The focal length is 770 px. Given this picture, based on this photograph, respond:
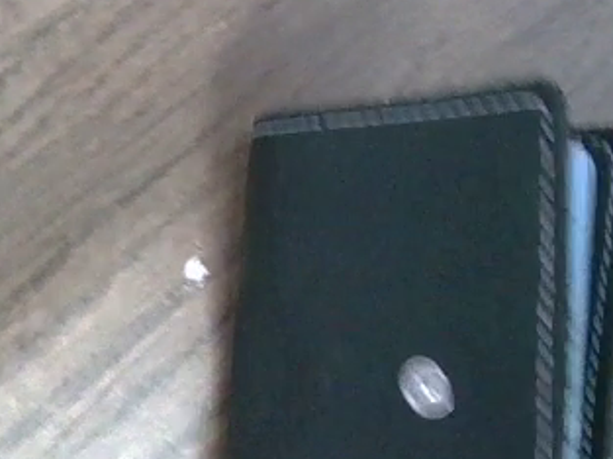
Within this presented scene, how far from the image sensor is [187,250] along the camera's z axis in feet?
0.552

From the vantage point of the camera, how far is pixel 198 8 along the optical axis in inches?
6.69

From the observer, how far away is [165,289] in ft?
0.544

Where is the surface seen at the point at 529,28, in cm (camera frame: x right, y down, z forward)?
(6.0, -5.4, 21.0)

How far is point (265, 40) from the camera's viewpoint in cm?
17.7

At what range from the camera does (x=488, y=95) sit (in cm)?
13.1

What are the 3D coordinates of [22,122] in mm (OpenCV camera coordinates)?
(-58, -22, 154)

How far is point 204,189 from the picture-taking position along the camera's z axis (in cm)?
17.0

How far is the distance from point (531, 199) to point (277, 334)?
2.27 inches

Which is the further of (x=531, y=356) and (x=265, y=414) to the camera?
(x=265, y=414)

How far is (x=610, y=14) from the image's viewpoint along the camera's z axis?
222mm

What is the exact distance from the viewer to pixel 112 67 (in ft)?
0.531

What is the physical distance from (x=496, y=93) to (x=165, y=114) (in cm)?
7.2

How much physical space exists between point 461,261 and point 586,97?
11.0cm

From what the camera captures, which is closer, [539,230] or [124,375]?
[539,230]

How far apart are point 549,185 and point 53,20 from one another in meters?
0.103

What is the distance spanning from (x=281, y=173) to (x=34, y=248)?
0.053 m

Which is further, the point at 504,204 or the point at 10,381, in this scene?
the point at 10,381

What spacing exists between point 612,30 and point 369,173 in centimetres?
11.8

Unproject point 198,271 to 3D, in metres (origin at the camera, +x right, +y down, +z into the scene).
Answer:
(-0.024, 0.009, 0.169)

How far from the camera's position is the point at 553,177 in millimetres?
124
